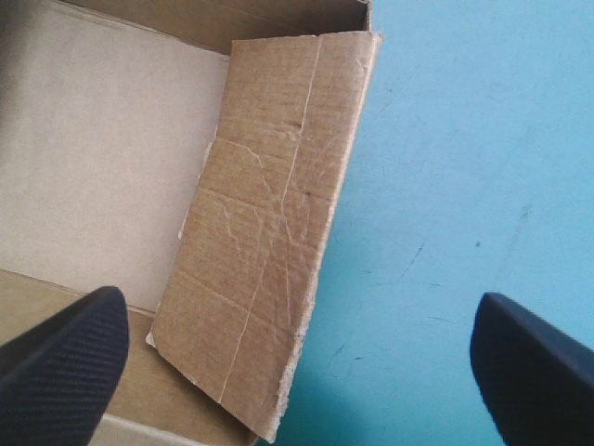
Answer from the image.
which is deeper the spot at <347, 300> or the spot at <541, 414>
The spot at <347, 300>

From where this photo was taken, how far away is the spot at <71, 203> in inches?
Around 11.2 inches

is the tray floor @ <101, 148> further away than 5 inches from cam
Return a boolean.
True

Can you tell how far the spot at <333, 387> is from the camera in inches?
Around 11.7 inches

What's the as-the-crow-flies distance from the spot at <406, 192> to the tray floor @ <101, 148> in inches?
Around 7.7 inches

